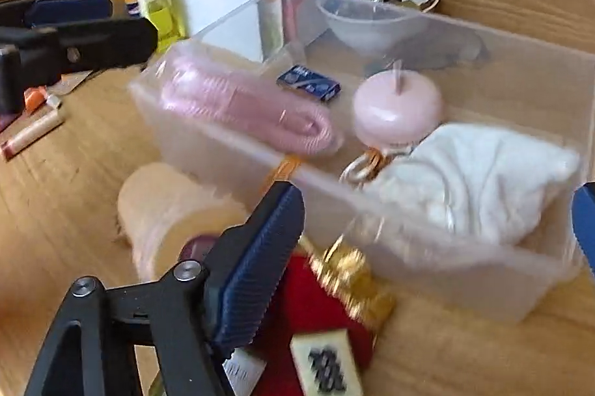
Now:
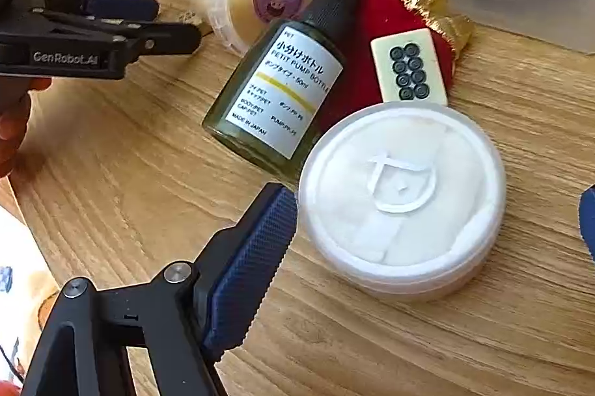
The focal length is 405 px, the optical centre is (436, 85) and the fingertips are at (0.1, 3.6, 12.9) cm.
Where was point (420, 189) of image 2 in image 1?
out of view
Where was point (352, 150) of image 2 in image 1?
out of view
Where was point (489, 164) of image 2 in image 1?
out of view
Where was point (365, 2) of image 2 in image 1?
[287, 288]
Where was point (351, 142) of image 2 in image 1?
out of view
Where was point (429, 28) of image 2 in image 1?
[348, 323]
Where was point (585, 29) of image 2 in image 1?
[510, 304]
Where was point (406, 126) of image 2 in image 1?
out of view
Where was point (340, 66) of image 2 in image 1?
[263, 364]
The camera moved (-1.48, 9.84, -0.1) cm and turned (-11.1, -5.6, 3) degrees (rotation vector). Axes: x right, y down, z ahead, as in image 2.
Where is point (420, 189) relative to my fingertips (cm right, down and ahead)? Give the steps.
In image 1: out of view, so can't triangulate
Depth: about 11.8 cm
Right of the camera = (x - centre x) * depth / focal length = (420 - 436) * 11.8 / 405 = -0.5 cm
Down from the camera = (y - centre y) * depth / focal length = (189 - 85) * 11.8 / 405 = 3.0 cm
From the fingertips = (right, down, depth) - fingertips = (-0.5, 3.0, 11.8) - (0.1, 3.6, 12.9) = (-0.6, -0.6, -1.1) cm
Between the fingers? yes
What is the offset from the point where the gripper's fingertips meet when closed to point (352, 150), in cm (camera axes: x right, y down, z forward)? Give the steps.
In image 1: out of view, so can't triangulate
Depth: about 12.9 cm
Right of the camera = (x - centre x) * depth / focal length = (352 - 436) * 12.9 / 405 = -2.7 cm
Down from the camera = (y - centre y) * depth / focal length = (150 - 85) * 12.9 / 405 = 2.1 cm
From the fingertips = (right, down, depth) - fingertips = (-2.7, 2.1, 12.9) - (0.1, 3.6, 12.9) = (-2.8, -1.5, 0.0) cm
Between the fingers? maybe
